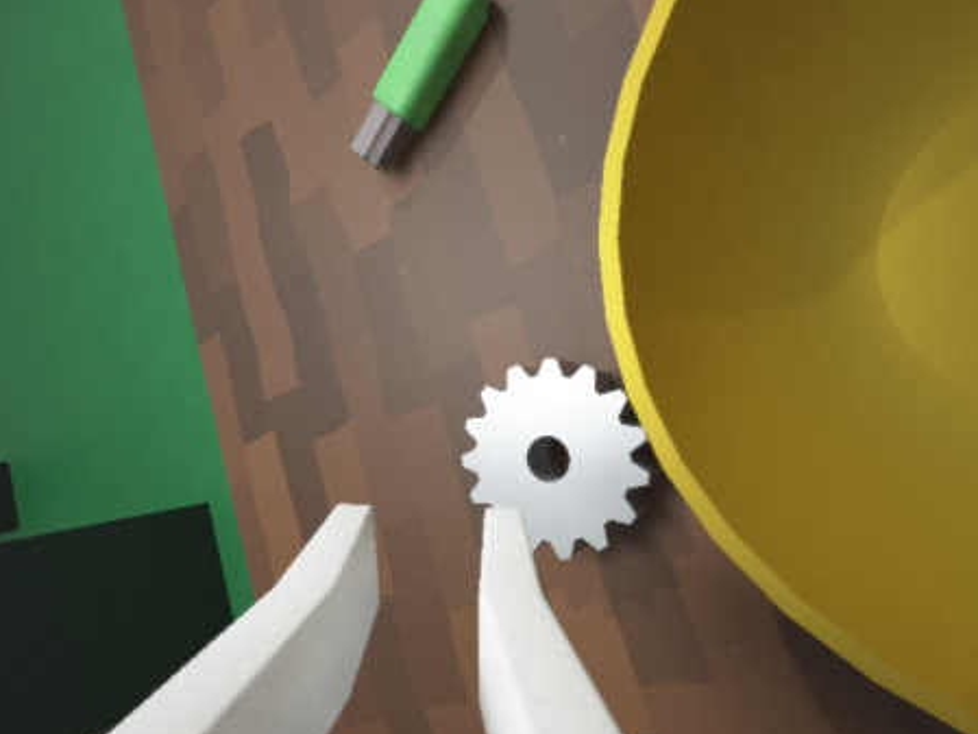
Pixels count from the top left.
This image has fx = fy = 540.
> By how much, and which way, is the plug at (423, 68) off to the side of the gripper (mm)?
left by 12mm
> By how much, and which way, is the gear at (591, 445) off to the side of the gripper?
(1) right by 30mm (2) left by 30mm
(1) right by 30mm
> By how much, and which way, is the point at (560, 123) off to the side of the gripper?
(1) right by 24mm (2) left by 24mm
(1) right by 24mm
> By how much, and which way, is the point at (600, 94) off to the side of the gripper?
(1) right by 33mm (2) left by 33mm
(1) right by 33mm
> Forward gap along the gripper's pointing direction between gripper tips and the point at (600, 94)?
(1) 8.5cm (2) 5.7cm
(1) 8.5cm
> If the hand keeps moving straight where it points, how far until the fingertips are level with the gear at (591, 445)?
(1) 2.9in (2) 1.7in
(2) 1.7in
